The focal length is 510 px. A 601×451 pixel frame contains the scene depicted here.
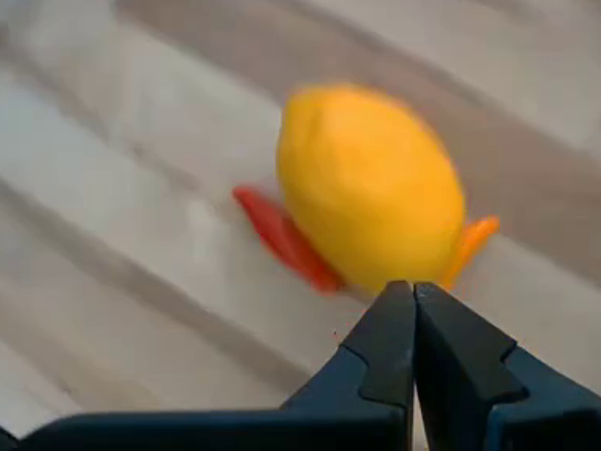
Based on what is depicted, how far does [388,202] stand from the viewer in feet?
0.507

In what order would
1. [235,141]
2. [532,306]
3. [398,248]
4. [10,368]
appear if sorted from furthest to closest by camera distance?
[10,368]
[235,141]
[532,306]
[398,248]

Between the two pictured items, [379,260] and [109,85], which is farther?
[109,85]

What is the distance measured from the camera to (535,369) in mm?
64

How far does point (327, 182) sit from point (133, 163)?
10.9 cm

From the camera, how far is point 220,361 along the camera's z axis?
0.224 metres

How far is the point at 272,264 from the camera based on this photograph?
217 mm

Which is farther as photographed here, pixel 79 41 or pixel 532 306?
pixel 79 41

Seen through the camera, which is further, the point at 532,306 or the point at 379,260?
the point at 532,306

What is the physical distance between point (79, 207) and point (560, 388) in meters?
0.221

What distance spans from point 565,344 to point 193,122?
0.177 m

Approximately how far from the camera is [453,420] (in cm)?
7.3

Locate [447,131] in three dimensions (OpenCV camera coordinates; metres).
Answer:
(0.059, -0.037, 0.198)

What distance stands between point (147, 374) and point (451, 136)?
0.164 metres

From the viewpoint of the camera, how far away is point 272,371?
0.716 feet

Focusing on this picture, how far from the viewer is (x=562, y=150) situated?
0.187 metres

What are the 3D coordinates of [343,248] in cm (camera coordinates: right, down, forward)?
(1.4, 0.7, 16.4)

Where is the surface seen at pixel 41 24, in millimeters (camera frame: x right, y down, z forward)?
(-113, -89, 240)

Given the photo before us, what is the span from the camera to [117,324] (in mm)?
235

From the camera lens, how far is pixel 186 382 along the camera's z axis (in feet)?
0.747

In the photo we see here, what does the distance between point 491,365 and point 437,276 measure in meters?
0.100

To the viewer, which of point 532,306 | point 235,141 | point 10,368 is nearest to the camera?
point 532,306
